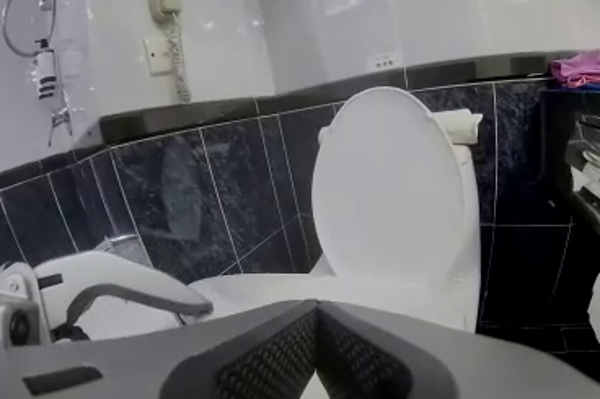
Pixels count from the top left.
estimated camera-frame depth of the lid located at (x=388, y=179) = 52.0cm
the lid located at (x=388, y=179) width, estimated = 32.9cm
